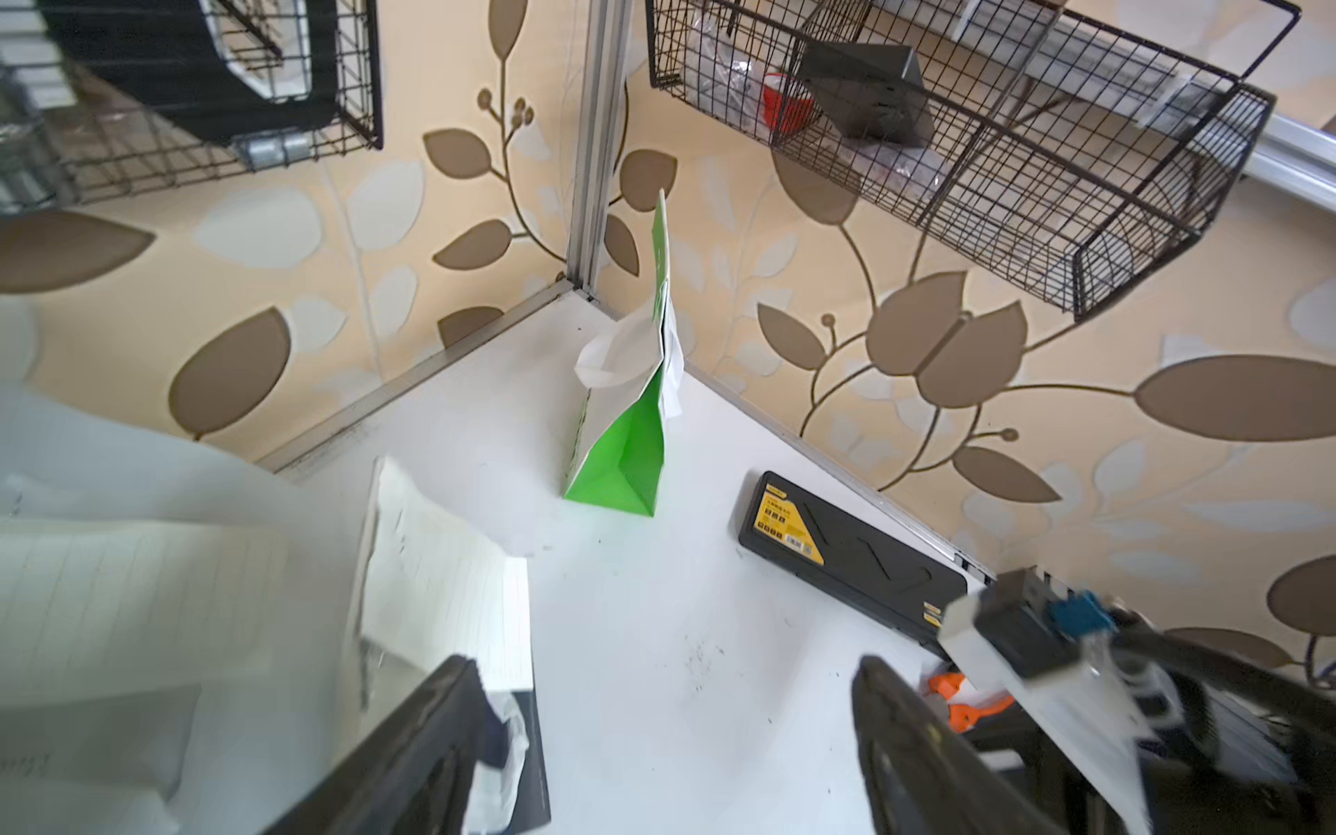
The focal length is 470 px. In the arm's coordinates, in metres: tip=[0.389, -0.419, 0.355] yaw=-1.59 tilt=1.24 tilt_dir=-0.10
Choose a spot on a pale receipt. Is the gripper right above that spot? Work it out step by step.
Pale receipt: at (447, 589)
Spot straight below the gripper: (553, 828)
Gap right in the image ≈ -0.073 m
Gap up in the image ≈ 0.066 m
Image right, in the arm's axes = (cos(yaw), sin(yaw)) = (cos(-1.59), sin(-1.59)) = (-0.019, -1.000)
Image up, in the arm's axes = (-sin(yaw), cos(yaw)) = (1.000, -0.019)
Move = gap right × image right + gap up × image up = -0.073 × (-0.019, -1.000) + 0.066 × (1.000, -0.019) = (0.067, 0.072) m
Target = tip + move = (0.389, -0.419) + (0.067, 0.072) = (0.456, -0.347) m
Distance to move = √(0.067² + 0.072²) = 0.098 m
Lined up (within 0.02 m)? 0.098 ≥ 0.02, so no
